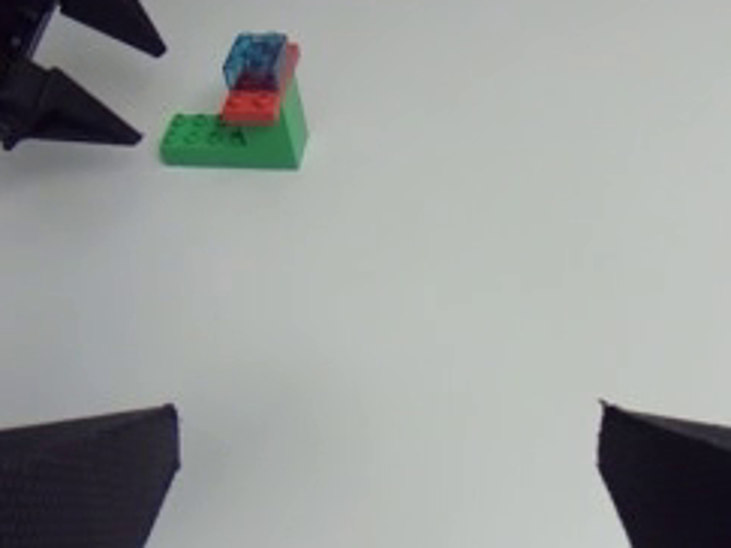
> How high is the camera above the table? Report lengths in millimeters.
The camera is at 319 millimetres.
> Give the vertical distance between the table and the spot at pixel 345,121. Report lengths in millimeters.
It's 0 millimetres up.
